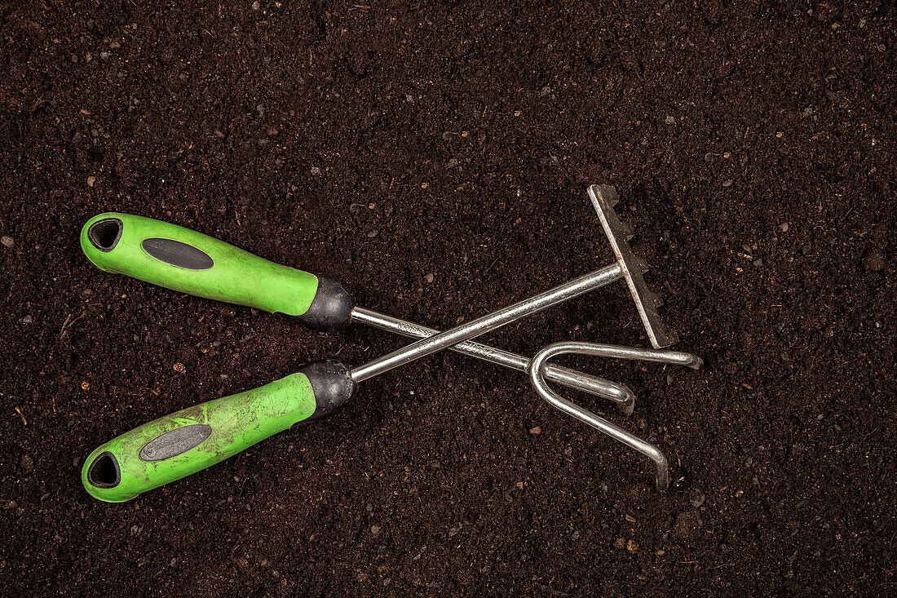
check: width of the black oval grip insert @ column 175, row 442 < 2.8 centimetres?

Yes

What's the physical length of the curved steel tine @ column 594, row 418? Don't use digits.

Nine centimetres

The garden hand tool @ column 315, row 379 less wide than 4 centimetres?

No

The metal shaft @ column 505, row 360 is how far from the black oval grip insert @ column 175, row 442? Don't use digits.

Seventeen centimetres

